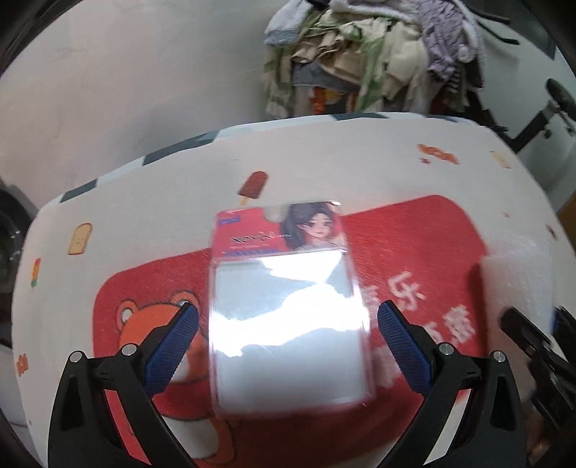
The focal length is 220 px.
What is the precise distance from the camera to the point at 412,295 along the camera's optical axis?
141 millimetres

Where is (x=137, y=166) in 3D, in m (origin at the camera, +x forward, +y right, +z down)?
(0.235, -0.198, -0.098)

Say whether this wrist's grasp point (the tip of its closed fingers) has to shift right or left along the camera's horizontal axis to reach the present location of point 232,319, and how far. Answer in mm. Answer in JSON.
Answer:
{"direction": "left", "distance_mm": 35}

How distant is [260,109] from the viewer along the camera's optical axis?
2.763ft

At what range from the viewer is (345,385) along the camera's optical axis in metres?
0.110

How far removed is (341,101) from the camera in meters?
0.537

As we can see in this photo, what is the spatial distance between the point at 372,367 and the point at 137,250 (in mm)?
210

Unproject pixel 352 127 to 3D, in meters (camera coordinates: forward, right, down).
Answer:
(0.250, 0.084, -0.144)

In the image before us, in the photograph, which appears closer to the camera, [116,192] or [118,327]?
[118,327]

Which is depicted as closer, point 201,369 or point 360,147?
point 201,369

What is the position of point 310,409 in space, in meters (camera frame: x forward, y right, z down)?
(0.105, 0.015, 0.103)

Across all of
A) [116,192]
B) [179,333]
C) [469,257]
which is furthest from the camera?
[116,192]

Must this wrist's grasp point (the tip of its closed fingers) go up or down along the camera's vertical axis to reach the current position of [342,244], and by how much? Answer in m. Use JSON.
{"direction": "up", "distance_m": 0.031}

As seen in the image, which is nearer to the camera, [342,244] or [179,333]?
[179,333]

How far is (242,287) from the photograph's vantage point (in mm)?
146

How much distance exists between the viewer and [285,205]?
184mm

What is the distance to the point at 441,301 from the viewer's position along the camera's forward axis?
13.6 centimetres

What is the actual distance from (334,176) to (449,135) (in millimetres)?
242

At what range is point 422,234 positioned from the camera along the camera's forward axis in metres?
0.167

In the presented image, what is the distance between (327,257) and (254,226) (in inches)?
2.36

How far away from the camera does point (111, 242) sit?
17.4 cm

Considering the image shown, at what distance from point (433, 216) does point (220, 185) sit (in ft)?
0.676

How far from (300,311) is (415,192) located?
0.162 metres

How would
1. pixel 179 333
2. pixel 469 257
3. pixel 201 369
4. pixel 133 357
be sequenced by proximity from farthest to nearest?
pixel 469 257
pixel 201 369
pixel 179 333
pixel 133 357

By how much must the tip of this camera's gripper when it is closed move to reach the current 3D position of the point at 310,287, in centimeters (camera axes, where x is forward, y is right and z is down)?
(1.3, 1.6, -0.3)

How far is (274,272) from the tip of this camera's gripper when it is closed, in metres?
0.025

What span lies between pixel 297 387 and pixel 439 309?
117 mm
